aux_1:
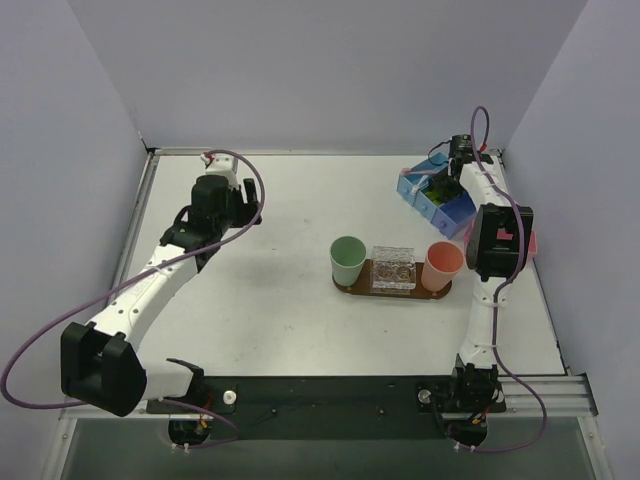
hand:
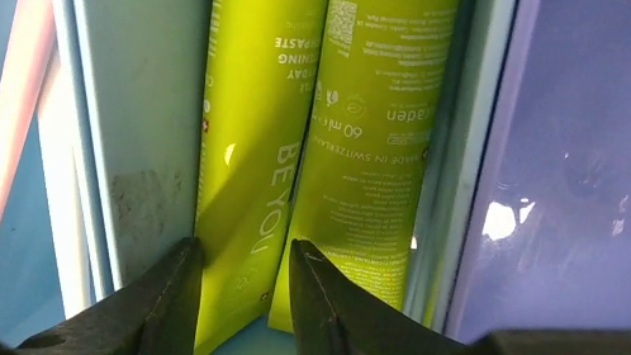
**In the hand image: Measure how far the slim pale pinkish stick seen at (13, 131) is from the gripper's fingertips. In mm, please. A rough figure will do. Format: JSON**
{"estimate_mm": 77}

